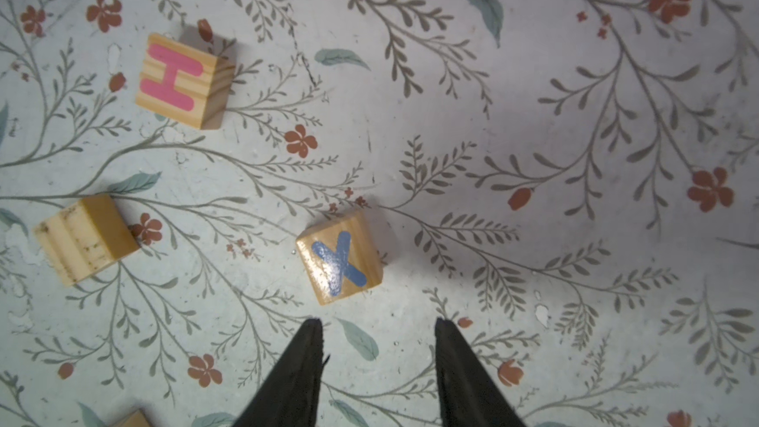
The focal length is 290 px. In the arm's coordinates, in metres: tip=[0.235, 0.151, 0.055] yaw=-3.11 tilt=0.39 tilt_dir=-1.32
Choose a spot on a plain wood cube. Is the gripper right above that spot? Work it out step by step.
Plain wood cube: pixel (85, 238)
Going straight down, the gripper lands at: (384, 275)
Error right in the image ≈ -0.134 m
Error up in the image ≈ 0.019 m
Image right, in the arm's axes = (cos(yaw), sin(yaw)) = (cos(-3.11), sin(-3.11)) = (-1.000, -0.032)
Image up, in the arm's axes = (-sin(yaw), cos(yaw)) = (0.032, -1.000)
Move = error right * image right + error up * image up = -0.134 * (-1.000, -0.032) + 0.019 * (0.032, -1.000) = (0.135, -0.015) m
Goal = tip + move = (0.235, 0.151) + (0.135, -0.015) = (0.370, 0.136) m
Distance to move = sqrt(0.135^2 + (-0.015)^2) = 0.136 m
Lined up (within 0.02 m)? 0.136 >= 0.02, so no
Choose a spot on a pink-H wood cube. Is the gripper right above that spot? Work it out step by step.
Pink-H wood cube: pixel (181, 81)
Going straight down, the gripper lands at: (384, 275)
Error right in the image ≈ -0.082 m
Error up in the image ≈ 0.083 m
Image right, in the arm's axes = (cos(yaw), sin(yaw)) = (cos(-3.11), sin(-3.11)) = (-1.000, -0.032)
Image up, in the arm's axes = (-sin(yaw), cos(yaw)) = (0.032, -1.000)
Move = error right * image right + error up * image up = -0.082 * (-1.000, -0.032) + 0.083 * (0.032, -1.000) = (0.085, -0.080) m
Goal = tip + move = (0.235, 0.151) + (0.085, -0.080) = (0.320, 0.071) m
Distance to move = sqrt(0.085^2 + (-0.080)^2) = 0.117 m
Lined up (within 0.02 m)? 0.117 >= 0.02, so no
